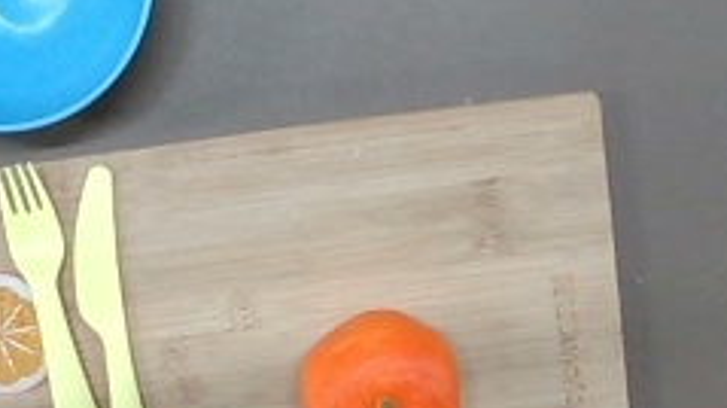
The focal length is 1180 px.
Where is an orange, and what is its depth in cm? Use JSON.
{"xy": [378, 376], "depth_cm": 50.4}
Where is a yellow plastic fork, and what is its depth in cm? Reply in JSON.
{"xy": [34, 229], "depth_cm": 54.6}
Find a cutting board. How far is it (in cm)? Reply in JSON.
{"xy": [466, 214], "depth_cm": 55.2}
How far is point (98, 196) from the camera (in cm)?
54.6
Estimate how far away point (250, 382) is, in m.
0.563
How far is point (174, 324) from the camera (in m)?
0.558
